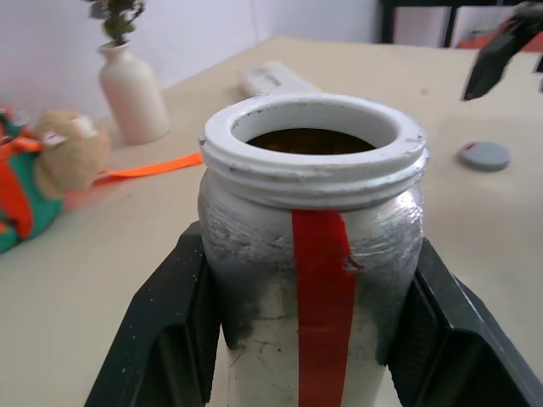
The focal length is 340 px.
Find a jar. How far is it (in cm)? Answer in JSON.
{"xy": [257, 191], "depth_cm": 5.4}
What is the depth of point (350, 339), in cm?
6.4
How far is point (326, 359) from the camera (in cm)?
6.7
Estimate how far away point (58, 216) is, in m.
0.405
